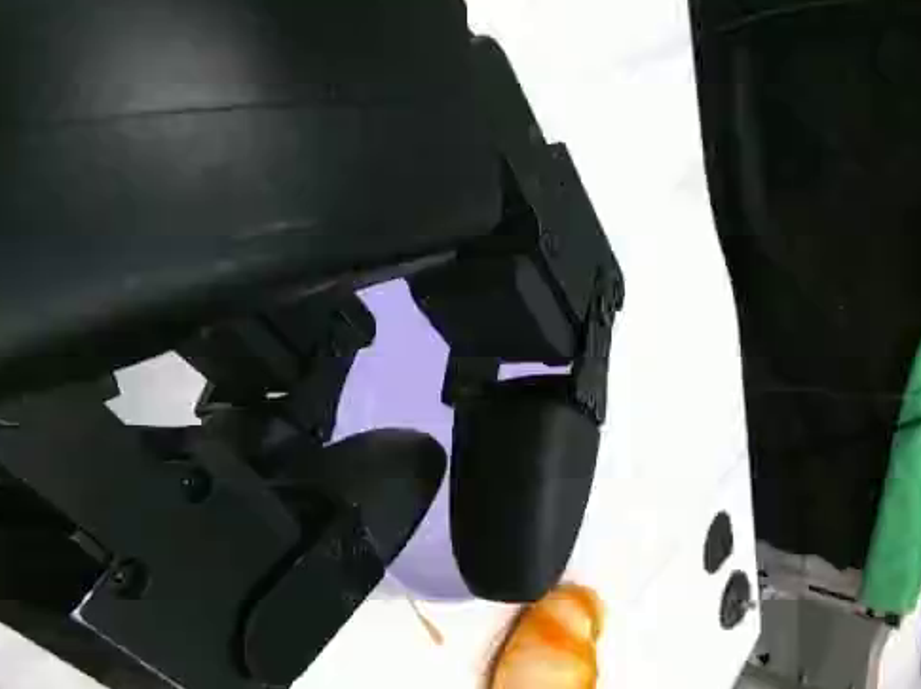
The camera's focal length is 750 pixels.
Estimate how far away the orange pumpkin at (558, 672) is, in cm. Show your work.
Real size ≈ 6.2 cm
Edges: (490, 666), (596, 676)
Apparent size = sqrt((596 - 490)^2 + (676 - 666)^2) = 106 px
Depth = focal length * real size / apparent size = 750 * 6.2 / 106 = 43.9 cm
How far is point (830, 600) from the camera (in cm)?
104.4
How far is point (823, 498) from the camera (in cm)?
101.9
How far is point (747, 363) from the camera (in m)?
1.022
